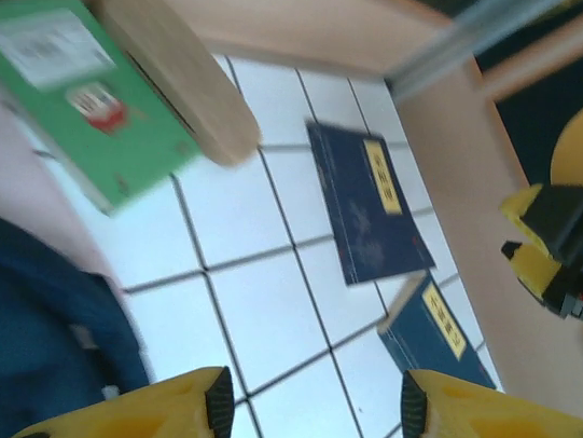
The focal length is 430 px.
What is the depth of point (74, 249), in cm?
23.9
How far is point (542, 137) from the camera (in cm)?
58.6
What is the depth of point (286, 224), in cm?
40.1
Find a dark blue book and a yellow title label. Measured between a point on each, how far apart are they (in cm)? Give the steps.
Dark blue book: pixel (378, 240), depth ≈ 47.5 cm
Yellow title label: pixel (378, 162), depth ≈ 52.7 cm
Gap across the image ≈ 9.6 cm
Depth gap = 52.7 - 47.5 = 5.2 cm
Total distance = √(gap across the image² + depth gap²) = √(9.6² + 5.2²) = 10.9 cm
